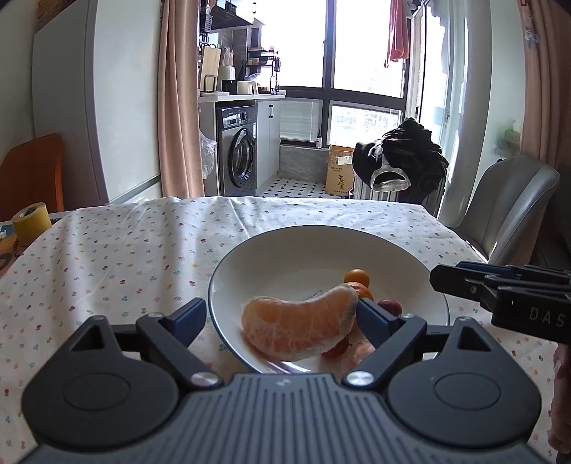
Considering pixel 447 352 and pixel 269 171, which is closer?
pixel 447 352

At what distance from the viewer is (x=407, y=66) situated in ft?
6.18

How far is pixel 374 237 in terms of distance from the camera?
0.936 ft

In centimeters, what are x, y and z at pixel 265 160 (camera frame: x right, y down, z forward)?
(-14.9, -71.2, 235.2)

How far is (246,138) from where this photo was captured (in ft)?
6.07

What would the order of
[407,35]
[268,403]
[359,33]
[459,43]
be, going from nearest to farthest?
[268,403] → [459,43] → [407,35] → [359,33]

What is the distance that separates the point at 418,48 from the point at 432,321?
2287 millimetres

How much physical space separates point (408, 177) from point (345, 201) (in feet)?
2.42

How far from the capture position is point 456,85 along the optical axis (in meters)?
1.02

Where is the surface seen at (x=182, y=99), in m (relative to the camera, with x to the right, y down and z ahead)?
(-0.445, -0.619, 1.006)

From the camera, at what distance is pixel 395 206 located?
0.47m

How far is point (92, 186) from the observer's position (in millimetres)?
778

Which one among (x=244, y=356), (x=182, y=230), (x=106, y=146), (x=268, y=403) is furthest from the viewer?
(x=106, y=146)

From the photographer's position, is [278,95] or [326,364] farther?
[278,95]

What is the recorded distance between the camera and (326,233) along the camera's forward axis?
0.973 ft

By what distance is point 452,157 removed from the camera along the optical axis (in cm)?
104.9

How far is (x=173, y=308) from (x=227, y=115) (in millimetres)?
1545

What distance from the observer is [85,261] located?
10.97 inches

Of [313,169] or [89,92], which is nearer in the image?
[89,92]

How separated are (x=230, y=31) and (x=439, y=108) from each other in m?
2.19

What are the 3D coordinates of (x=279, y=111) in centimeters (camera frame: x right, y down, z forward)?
(-2.4, -126.8, 244.4)

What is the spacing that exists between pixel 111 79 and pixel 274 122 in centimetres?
186.6

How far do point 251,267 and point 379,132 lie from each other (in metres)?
2.65
